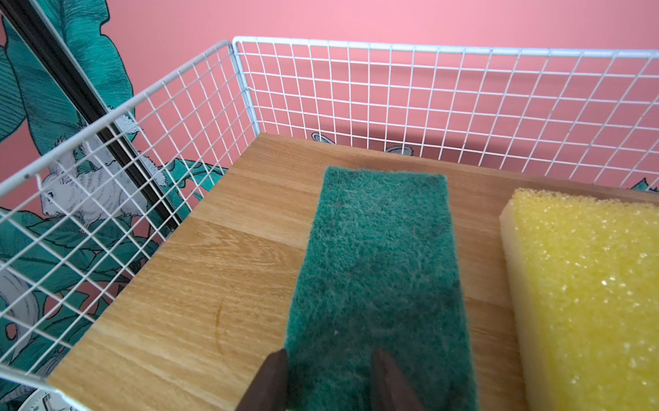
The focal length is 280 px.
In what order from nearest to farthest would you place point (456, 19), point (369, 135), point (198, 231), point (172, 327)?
point (172, 327), point (198, 231), point (456, 19), point (369, 135)

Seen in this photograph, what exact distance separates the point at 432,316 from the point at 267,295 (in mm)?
79

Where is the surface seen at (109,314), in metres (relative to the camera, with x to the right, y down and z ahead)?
(-0.111, 0.051, 0.138)

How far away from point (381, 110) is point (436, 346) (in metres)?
0.363

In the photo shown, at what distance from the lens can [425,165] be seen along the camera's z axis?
19.2 centimetres

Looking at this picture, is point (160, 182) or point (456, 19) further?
point (160, 182)

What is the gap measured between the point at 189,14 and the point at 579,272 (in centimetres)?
49.2

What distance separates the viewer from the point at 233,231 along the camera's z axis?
0.553 feet

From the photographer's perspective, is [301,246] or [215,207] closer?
[301,246]

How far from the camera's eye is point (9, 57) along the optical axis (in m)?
0.439

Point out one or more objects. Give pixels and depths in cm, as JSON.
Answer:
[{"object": "green sponge", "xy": [379, 278], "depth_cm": 11.3}, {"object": "yellow sponge", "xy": [618, 316], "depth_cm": 9.8}, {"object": "top board", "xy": [191, 294], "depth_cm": 14.2}]

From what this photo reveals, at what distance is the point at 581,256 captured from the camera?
0.376 ft

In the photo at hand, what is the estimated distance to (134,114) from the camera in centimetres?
54.8

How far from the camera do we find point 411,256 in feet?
0.389

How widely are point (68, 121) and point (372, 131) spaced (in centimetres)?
57.9

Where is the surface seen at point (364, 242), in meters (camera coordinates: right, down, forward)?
(0.016, 0.015, 0.124)

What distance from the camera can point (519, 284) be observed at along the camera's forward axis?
0.398ft

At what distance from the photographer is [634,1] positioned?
26.8 centimetres
